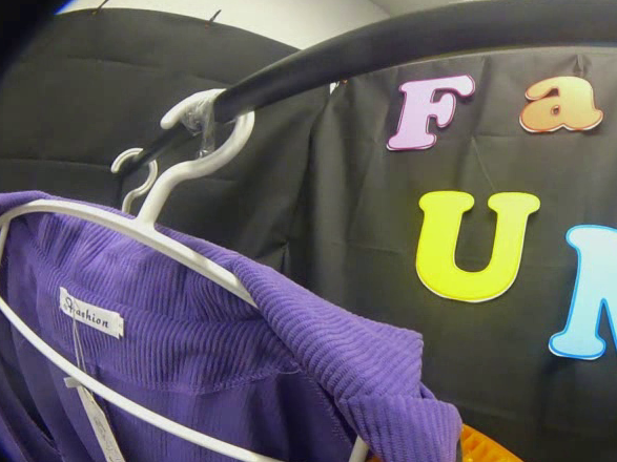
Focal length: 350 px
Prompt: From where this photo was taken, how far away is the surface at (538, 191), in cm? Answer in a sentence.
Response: From the lens, the surface at (538, 191) is about 63.8 cm away.

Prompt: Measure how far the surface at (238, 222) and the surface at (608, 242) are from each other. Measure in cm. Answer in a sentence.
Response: The distance from the surface at (238, 222) to the surface at (608, 242) is 116.4 cm.

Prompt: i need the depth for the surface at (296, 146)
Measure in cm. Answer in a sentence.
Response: The surface at (296, 146) is at a depth of 127.8 cm.

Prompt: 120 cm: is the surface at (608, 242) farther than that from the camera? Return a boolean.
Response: false

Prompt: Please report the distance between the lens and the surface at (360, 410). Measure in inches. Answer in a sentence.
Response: Measured from the camera, the surface at (360, 410) is 3.9 in away.

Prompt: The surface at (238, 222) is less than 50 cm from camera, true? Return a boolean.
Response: false

